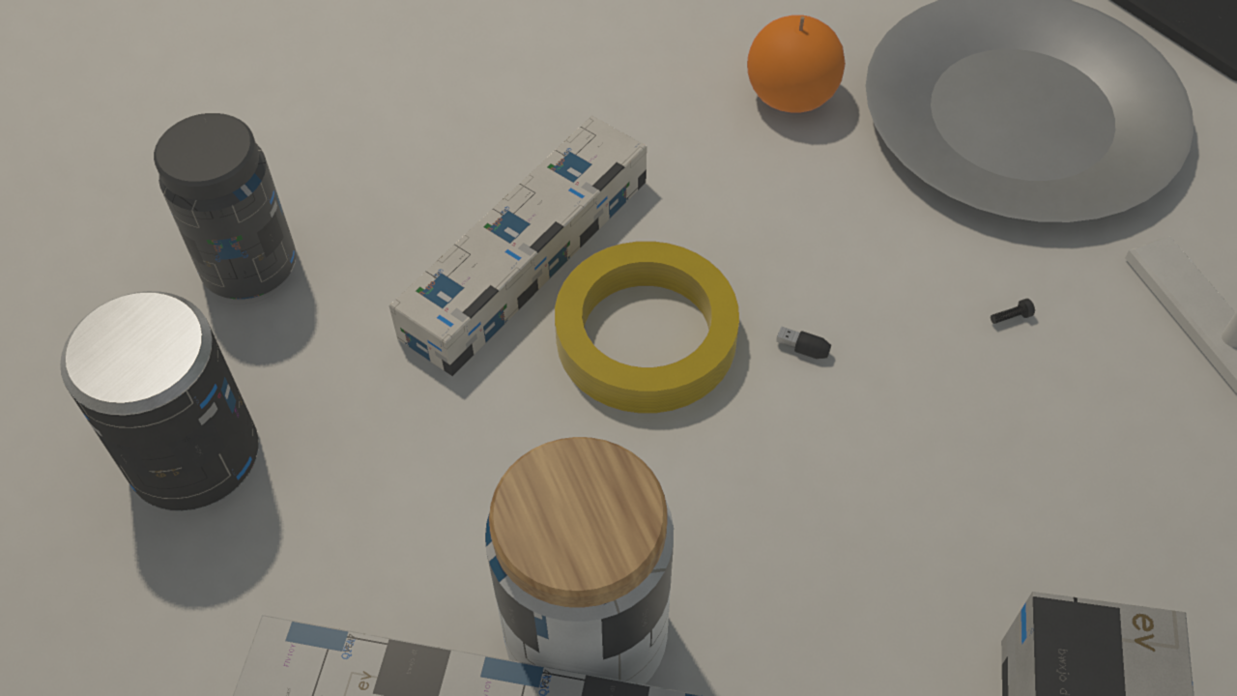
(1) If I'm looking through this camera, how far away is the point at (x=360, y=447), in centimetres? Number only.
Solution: 74.2
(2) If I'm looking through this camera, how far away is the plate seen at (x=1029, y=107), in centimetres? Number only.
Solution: 88.3
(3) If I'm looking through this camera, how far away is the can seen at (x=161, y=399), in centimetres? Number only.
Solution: 63.4
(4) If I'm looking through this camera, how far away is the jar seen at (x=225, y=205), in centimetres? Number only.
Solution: 72.7
